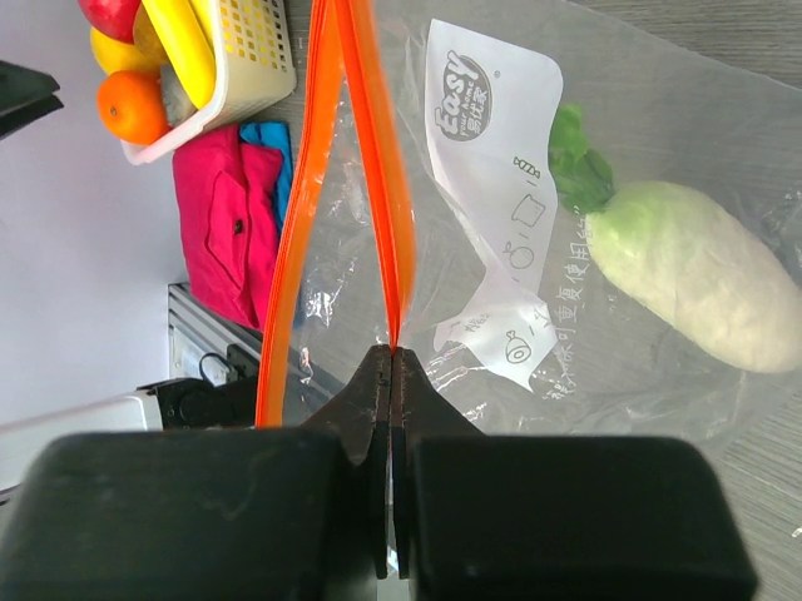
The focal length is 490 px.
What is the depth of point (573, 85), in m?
0.314
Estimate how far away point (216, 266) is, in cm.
61.3
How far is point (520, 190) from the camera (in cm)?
35.3
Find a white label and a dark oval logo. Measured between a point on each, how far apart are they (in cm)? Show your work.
White label: at (494, 90), depth ≈ 35.2 cm
Dark oval logo: at (464, 112), depth ≈ 37.1 cm
Offset across the image ≈ 2.1 cm
Depth offset = 37.1 - 35.2 = 1.9 cm
Total distance = √(offset across the image² + depth offset²) = √(2.1² + 1.9²) = 2.8 cm
